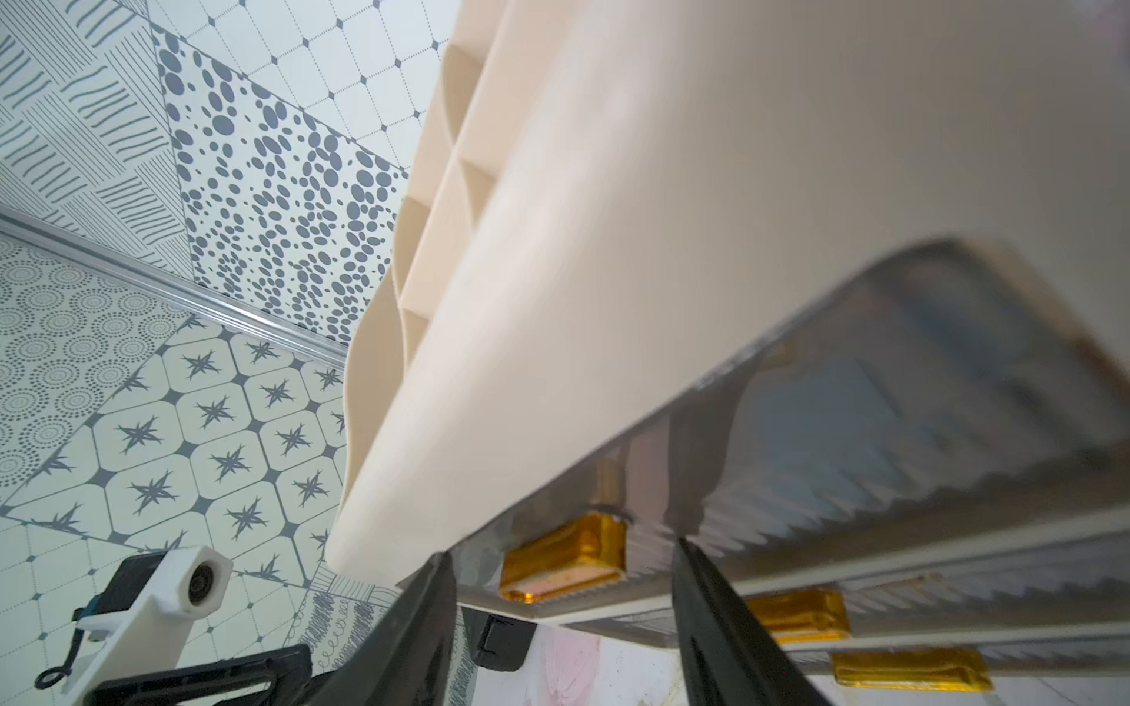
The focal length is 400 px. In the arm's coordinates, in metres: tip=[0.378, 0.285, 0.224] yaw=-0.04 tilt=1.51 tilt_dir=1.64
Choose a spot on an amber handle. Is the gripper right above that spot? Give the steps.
Amber handle: pixel (566, 559)
Going straight down, the gripper lands at: (561, 571)
Offset right in the picture ≈ 0.010 m
Offset up in the picture ≈ -0.004 m
Picture right, in the arm's axes = (cos(yaw), sin(yaw)) = (cos(-0.04), sin(-0.04)) = (0.999, -0.040)
Picture up, in the arm's axes = (-sin(yaw), cos(yaw)) = (0.040, 0.999)
Move = offset right * picture right + offset up * picture up = 0.010 * (0.999, -0.040) + (-0.004) * (0.040, 0.999) = (0.010, -0.004) m
Goal = tip + move = (0.378, 0.285) + (0.010, -0.004) = (0.388, 0.281) m
Distance to move = sqrt(0.010^2 + (-0.004)^2) = 0.011 m
Lined up (within 0.02 m)? 0.011 < 0.02, so yes
